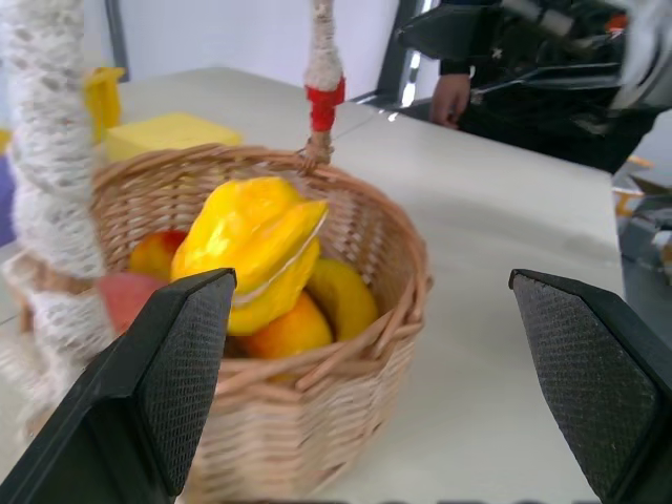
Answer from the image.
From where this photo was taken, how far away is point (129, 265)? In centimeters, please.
26.4 centimeters

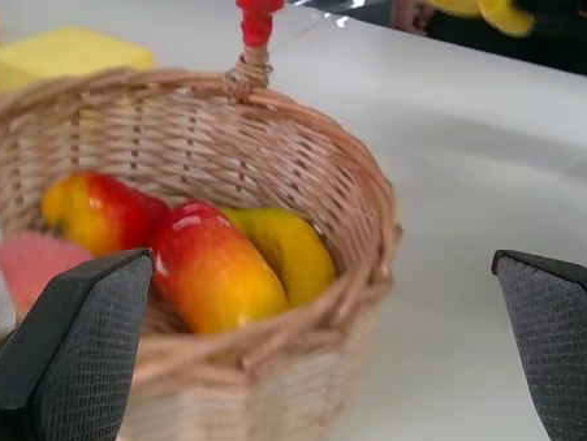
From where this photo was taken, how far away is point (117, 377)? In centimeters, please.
8.3 centimeters

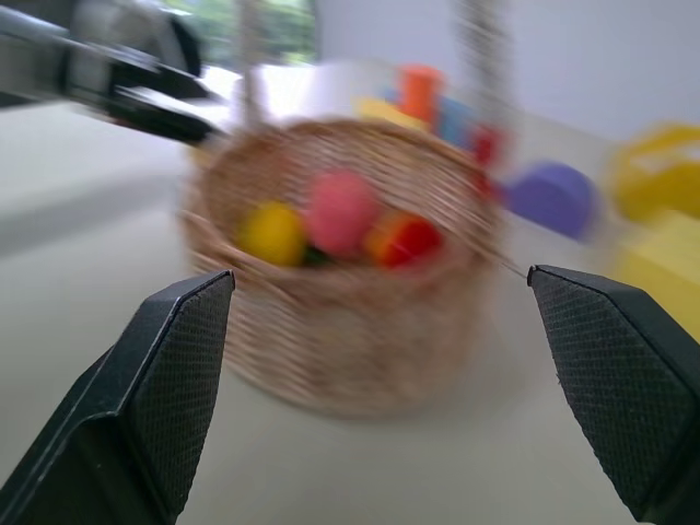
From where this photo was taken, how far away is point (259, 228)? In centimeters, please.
30.2 centimeters

